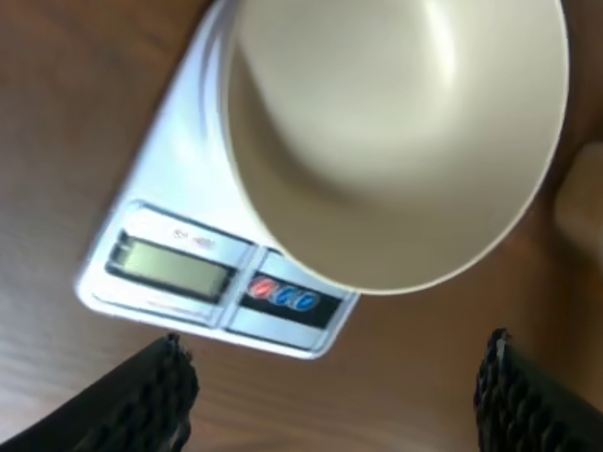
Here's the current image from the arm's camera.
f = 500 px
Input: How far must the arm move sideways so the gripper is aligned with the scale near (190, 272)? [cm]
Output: About 7.9 centimeters left, I think.
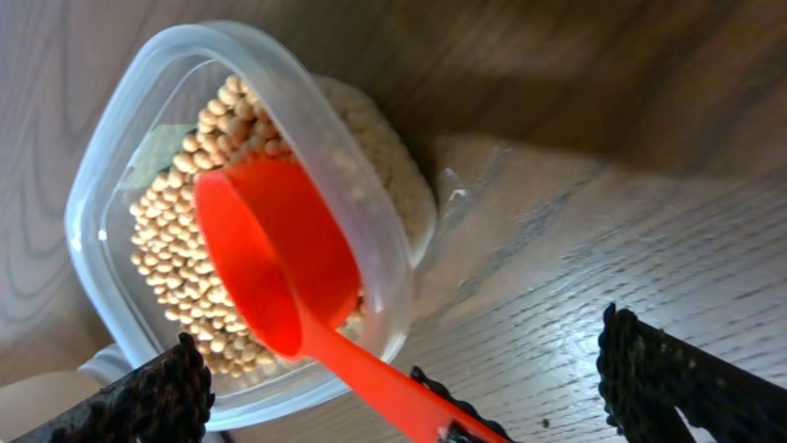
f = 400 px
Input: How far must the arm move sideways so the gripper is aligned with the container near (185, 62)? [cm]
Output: About 5.9 centimeters left, I think.
